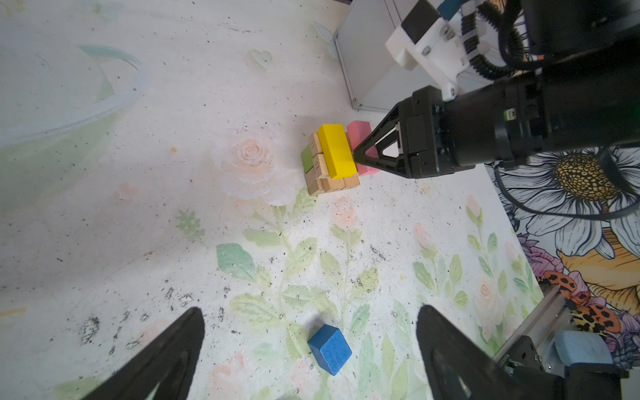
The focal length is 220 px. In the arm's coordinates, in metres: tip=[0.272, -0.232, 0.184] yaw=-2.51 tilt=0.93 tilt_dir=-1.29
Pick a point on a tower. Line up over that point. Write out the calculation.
Tower: at (323, 182)
Spot straight below the gripper: (241, 304)
Offset right in the image ≈ 0.080 m
Offset up in the image ≈ 0.131 m
Image right, in the arm's axes = (cos(yaw), sin(yaw)) = (cos(-2.51), sin(-2.51)) = (-0.807, -0.590)
Image up, in the arm's axes = (-sin(yaw), cos(yaw)) = (0.590, -0.807)
Move = offset right × image right + offset up × image up = 0.080 × (-0.807, -0.590) + 0.131 × (0.590, -0.807) = (0.013, -0.153) m
Target = tip + move = (0.272, -0.232) + (0.013, -0.153) = (0.285, -0.385) m
Length of the move = √(0.013² + (-0.153)²) = 0.154 m
Lined up before the move (within 0.02 m)? 0.154 ≥ 0.02, so no
